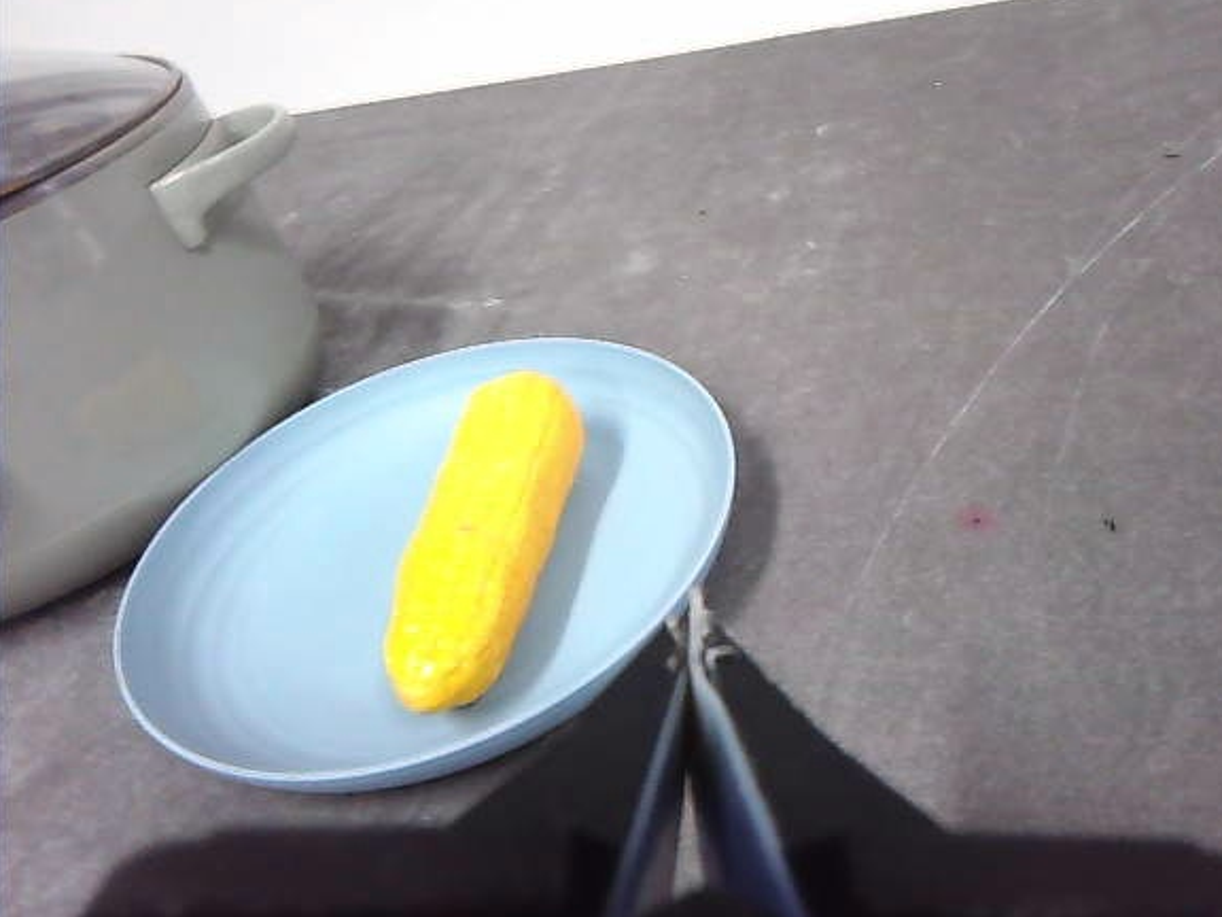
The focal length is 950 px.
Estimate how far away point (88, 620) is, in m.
0.335
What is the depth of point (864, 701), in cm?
24.5
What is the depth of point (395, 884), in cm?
5.3
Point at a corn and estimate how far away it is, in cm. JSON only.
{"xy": [478, 546], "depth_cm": 26.8}
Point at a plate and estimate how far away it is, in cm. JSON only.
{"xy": [257, 599], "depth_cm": 31.6}
